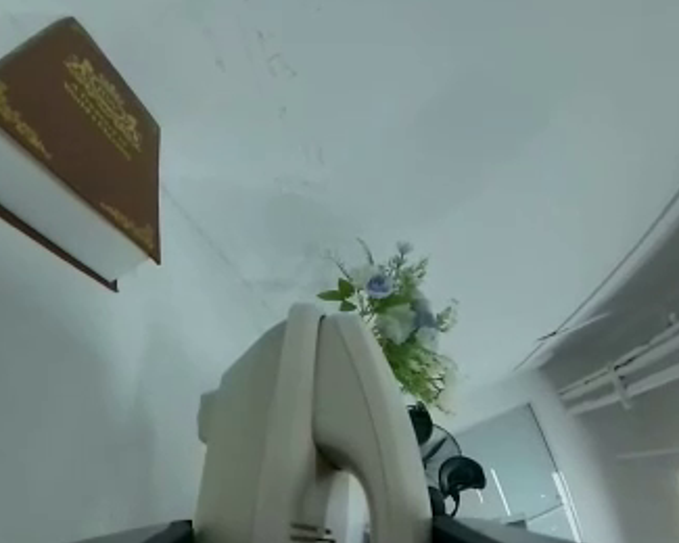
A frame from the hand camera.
- point (253,452) depth estimate: 7.4 cm
- distance from camera to point (471,312): 109.7 cm
- the book range from camera: 14.8 cm
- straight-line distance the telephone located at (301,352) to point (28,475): telephone not visible
